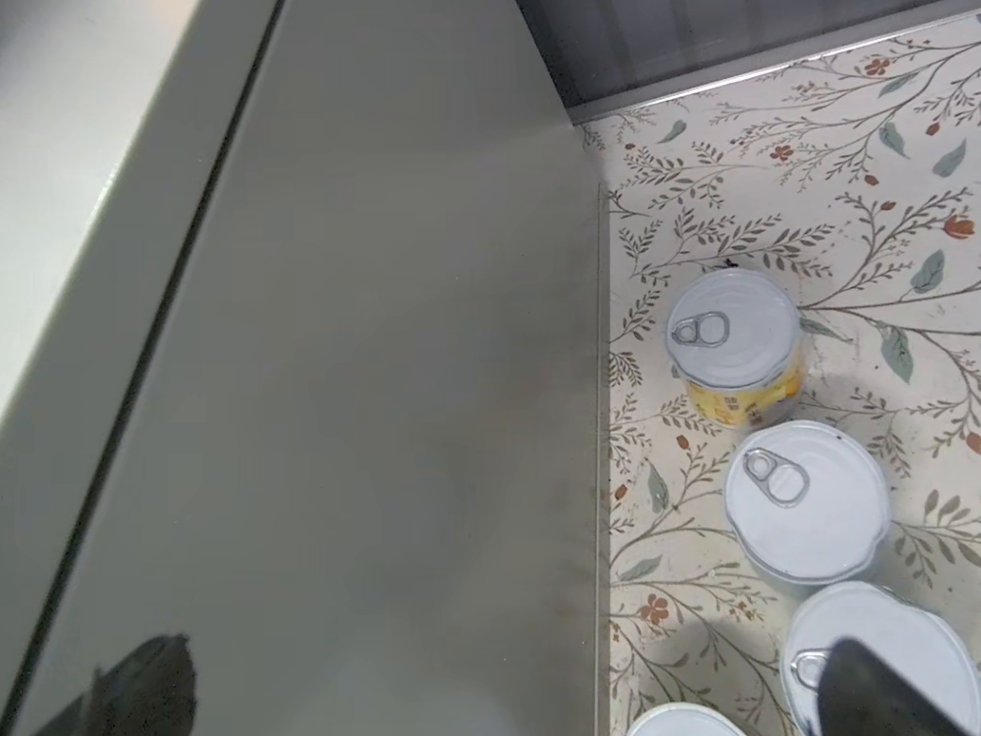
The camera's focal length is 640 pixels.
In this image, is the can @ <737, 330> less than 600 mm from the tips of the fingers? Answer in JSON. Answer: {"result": true}
